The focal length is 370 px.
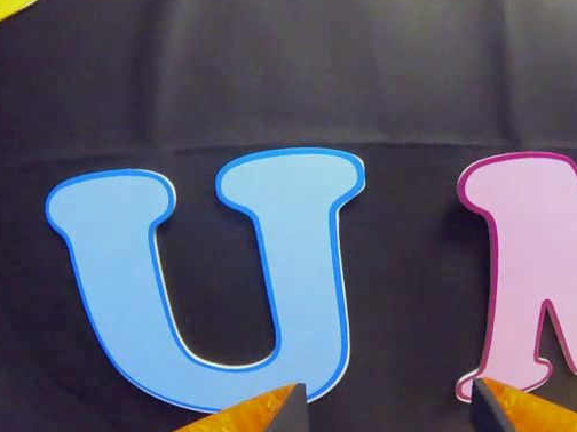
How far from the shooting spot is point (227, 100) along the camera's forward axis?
0.324 meters

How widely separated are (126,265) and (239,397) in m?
0.188

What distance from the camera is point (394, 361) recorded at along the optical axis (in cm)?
32.2

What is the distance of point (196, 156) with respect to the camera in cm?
33.1

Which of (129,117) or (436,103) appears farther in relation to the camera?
(129,117)

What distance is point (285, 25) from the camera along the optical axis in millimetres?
314

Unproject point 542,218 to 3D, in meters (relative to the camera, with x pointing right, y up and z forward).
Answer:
(0.237, -0.002, 0.285)

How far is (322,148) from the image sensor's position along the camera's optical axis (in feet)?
1.023

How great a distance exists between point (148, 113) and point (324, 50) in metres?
0.184

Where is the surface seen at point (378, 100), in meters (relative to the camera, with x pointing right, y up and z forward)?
(0.075, 0.118, 0.304)

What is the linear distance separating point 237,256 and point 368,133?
17.0 cm

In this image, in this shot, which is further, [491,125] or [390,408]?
[390,408]

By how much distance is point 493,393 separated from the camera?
0.346 ft

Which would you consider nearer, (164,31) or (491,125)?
(491,125)

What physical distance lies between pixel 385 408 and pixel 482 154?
31.3cm

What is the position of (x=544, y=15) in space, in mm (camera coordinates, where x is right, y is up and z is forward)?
(256, 259, 269)

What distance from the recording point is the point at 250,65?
32.0 cm

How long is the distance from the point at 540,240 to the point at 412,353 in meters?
0.180

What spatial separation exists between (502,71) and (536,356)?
0.345 m

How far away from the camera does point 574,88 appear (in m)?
0.269

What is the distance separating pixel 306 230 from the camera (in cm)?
31.6
